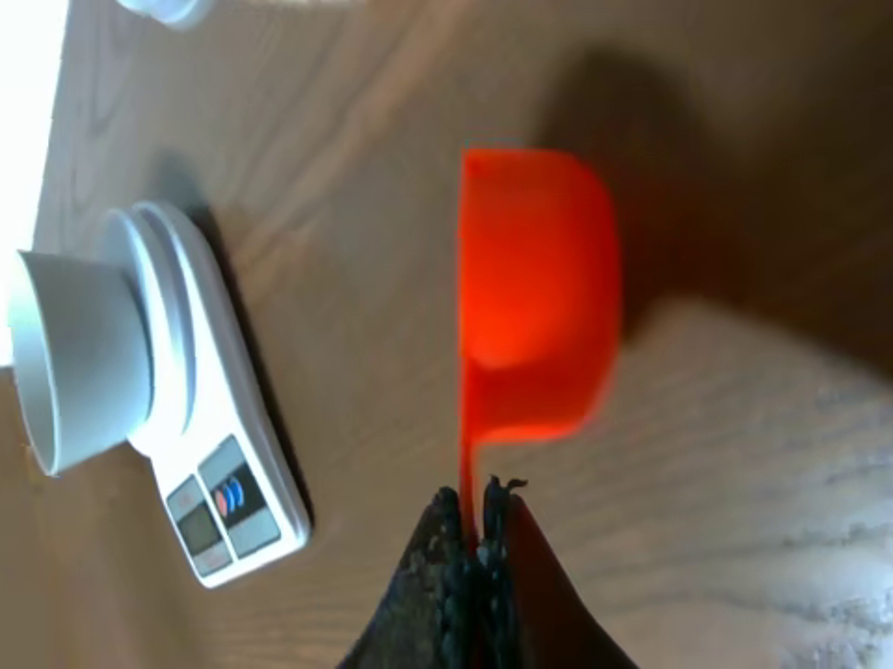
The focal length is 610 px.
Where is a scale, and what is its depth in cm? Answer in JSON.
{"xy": [207, 439], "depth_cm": 31.2}
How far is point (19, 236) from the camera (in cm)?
71.5
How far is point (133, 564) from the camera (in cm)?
55.6
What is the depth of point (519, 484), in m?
0.18
